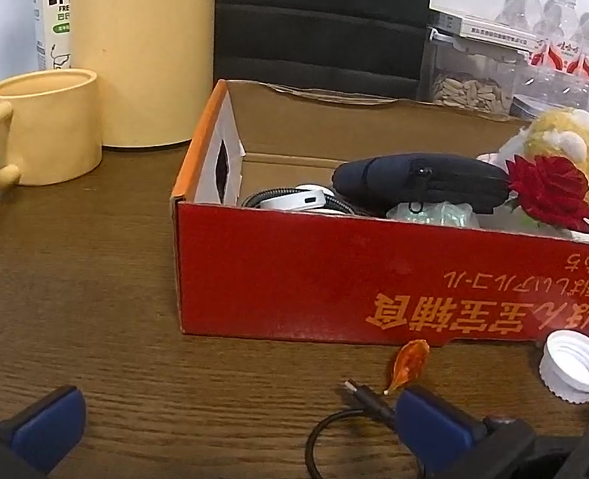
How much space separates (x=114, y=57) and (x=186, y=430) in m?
0.328

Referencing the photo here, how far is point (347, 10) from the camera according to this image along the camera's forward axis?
50.5cm

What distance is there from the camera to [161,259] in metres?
0.280

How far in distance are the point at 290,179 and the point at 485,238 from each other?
0.710 feet

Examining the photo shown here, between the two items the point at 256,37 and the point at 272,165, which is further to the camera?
the point at 256,37

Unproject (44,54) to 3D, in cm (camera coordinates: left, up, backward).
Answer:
(26.8, 21.0, -46.1)

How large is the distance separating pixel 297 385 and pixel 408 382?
5.0 cm

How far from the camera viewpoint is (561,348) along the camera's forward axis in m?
0.222

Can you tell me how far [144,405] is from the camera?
0.187 meters

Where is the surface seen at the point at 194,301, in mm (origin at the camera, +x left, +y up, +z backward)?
(44, -28, -214)

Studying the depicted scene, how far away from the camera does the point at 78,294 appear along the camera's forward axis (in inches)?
9.60

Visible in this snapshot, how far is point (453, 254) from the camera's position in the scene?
20.3cm

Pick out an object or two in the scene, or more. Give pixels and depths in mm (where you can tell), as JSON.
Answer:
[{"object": "dark pouch", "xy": [421, 173], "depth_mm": 247}, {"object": "orange wrapped candy", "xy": [408, 360], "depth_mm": 213}, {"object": "yellow thermos", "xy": [142, 2], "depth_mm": 365}, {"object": "looped black cable", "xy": [349, 461]}]

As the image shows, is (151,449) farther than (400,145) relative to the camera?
No

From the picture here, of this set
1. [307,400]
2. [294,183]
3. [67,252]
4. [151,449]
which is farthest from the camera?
[294,183]

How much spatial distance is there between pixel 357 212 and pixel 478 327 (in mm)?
106

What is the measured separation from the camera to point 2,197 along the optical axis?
33.1cm

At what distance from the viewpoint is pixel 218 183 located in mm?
289
